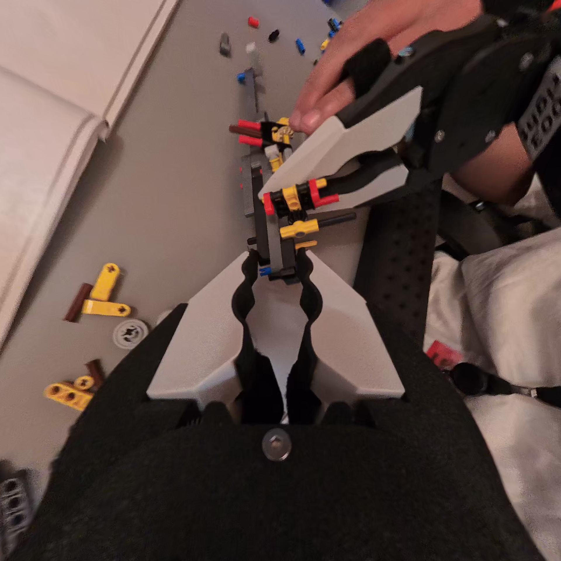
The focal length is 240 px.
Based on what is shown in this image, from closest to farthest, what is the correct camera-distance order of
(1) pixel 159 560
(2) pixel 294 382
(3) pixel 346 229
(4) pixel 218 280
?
(1) pixel 159 560, (4) pixel 218 280, (2) pixel 294 382, (3) pixel 346 229

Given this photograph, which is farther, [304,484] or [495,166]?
[495,166]

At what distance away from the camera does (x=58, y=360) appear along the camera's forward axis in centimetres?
13.5

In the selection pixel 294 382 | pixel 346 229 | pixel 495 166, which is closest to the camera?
pixel 294 382

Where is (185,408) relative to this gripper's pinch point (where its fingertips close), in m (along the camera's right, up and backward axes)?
(-0.024, -0.047, 0.093)

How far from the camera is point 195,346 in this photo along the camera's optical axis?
0.250 ft

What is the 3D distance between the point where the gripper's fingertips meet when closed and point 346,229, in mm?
133

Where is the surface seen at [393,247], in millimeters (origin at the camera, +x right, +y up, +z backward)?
(122, 36, -255)

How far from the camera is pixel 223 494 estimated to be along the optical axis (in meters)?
0.043

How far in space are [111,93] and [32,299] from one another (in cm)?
14.8

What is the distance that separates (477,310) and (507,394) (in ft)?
0.281

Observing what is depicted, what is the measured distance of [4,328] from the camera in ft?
0.409

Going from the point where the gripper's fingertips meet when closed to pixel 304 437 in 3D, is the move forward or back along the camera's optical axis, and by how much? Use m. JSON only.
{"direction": "back", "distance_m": 0.102}

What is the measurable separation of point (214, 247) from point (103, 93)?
128 millimetres

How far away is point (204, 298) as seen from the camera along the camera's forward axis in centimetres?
9.7

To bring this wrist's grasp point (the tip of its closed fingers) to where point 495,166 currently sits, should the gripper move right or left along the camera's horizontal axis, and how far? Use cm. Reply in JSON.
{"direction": "right", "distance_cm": 26.4}

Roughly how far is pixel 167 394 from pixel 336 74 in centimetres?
17.8

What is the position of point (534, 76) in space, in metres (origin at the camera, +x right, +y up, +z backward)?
(0.134, 0.108, -0.125)

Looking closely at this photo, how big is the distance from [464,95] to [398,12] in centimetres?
5.6

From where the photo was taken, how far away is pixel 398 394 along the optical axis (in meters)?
0.063

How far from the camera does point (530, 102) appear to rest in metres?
0.131

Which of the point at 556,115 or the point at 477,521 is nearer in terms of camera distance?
the point at 477,521

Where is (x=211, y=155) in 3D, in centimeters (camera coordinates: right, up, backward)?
(-5.8, 10.6, -19.9)

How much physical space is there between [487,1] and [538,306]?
1.005m

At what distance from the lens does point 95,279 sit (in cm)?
14.9

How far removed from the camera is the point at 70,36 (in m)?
0.161

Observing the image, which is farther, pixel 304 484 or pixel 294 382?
pixel 294 382
